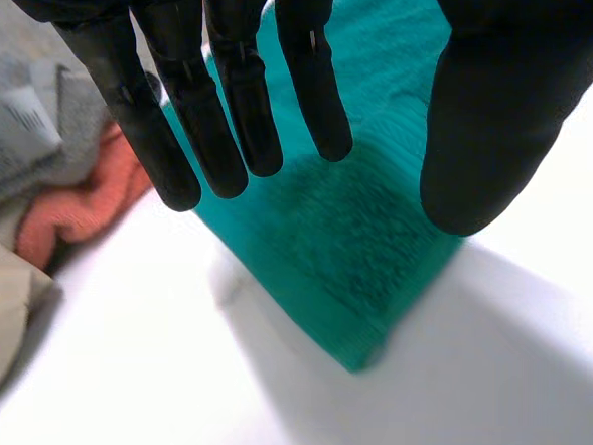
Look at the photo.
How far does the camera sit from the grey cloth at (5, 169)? Depth: 10.1 inches.
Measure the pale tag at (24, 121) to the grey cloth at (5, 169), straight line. Roughly 1.4 inches.
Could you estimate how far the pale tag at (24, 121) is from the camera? Close to 9.9 inches.
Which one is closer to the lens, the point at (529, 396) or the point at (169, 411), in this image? Looks like the point at (529, 396).
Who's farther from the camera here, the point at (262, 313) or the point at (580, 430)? The point at (262, 313) is farther.
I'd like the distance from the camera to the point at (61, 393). I'd say 9.0 inches.
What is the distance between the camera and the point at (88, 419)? Around 8.4 inches.
